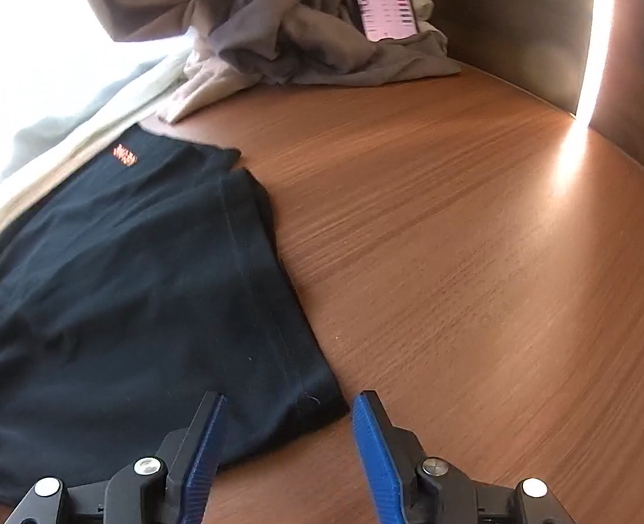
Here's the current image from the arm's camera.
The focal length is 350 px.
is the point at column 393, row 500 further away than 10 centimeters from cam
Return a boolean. False
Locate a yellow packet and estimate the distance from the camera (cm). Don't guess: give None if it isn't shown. None
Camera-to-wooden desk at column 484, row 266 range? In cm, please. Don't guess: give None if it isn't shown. 18.9 centimeters
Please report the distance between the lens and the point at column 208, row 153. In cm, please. 29.5 centimeters
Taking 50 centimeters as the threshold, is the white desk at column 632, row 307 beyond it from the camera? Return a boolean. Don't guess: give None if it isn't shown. None
